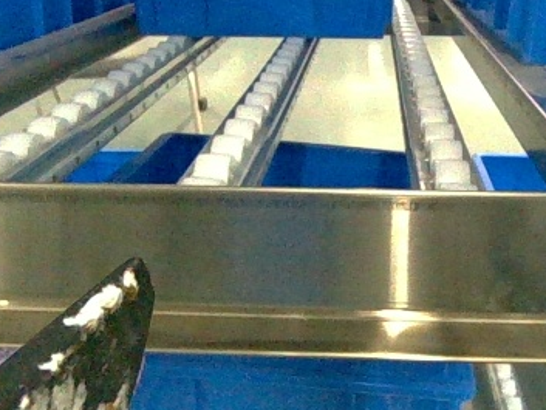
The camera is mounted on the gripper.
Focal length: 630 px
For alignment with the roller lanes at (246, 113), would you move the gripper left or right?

left

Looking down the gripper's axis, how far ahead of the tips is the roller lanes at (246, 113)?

375 mm

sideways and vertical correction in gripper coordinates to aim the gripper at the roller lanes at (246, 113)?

left: 101 mm, down: 171 mm

